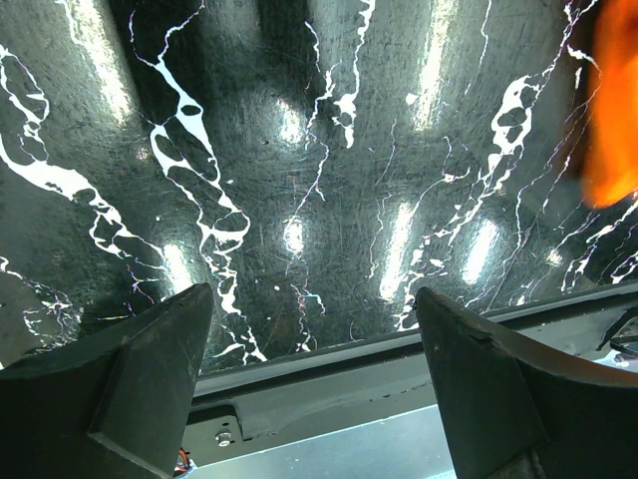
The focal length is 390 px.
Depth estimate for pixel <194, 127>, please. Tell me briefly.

Looks like 16.1 cm.

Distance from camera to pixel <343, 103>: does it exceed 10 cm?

yes

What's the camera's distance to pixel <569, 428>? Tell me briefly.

Around 6.1 cm.

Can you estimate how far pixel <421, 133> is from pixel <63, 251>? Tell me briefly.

They're about 18.3 cm apart.

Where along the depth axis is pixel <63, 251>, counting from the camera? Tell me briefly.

Close to 18.4 cm.

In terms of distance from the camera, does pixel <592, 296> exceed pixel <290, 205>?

yes

